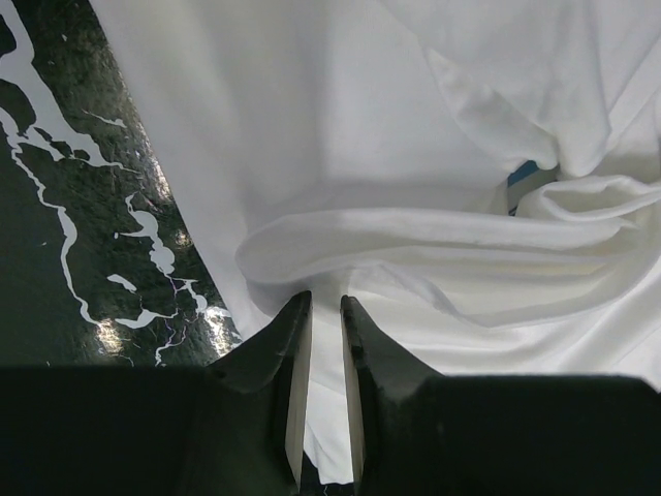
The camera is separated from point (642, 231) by 12.4cm.
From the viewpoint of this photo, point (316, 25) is 10.4cm away.
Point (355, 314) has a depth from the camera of 11.8cm.
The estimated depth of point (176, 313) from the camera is 16.6cm.
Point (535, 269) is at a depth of 13.2cm.
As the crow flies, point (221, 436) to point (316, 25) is 10.0cm.
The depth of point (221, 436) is 4.3cm.
